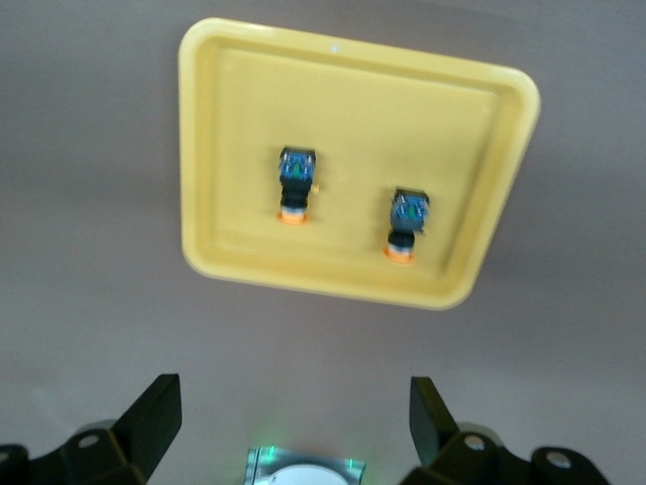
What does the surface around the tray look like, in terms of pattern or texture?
It is a plain, smooth-looking grey surface with no clear pattern.
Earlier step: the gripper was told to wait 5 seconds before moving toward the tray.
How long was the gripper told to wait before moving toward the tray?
5 seconds
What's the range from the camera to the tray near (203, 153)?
Roughly 16 in.
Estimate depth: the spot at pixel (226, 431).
The depth is 24 in.
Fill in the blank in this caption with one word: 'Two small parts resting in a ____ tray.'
Yellow
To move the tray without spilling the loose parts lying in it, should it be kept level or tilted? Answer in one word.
Level
